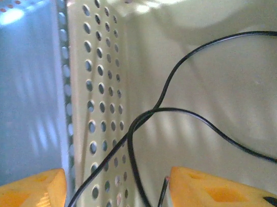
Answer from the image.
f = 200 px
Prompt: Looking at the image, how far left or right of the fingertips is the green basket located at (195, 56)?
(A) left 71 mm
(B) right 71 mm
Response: (B)

